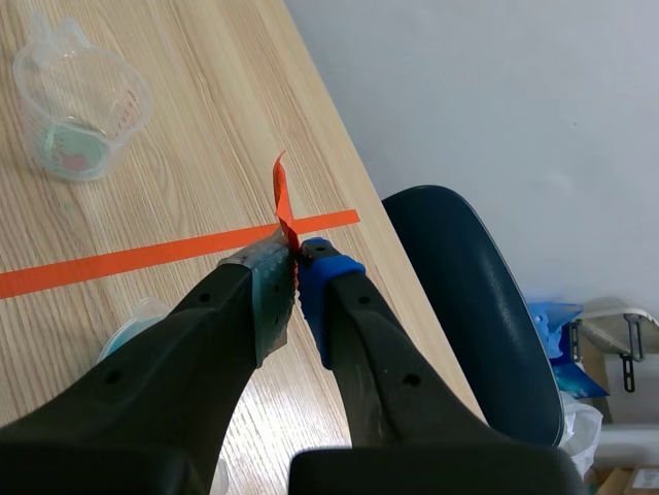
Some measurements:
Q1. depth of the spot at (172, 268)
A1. Roughly 38 cm.

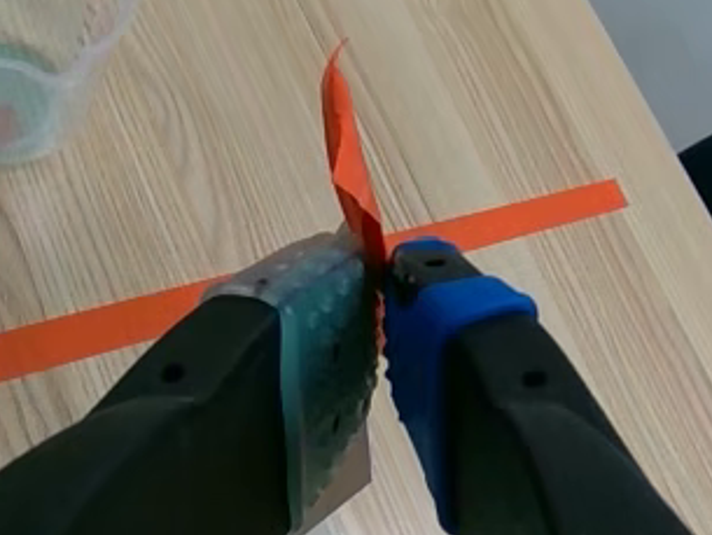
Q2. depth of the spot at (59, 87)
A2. Roughly 34 cm.

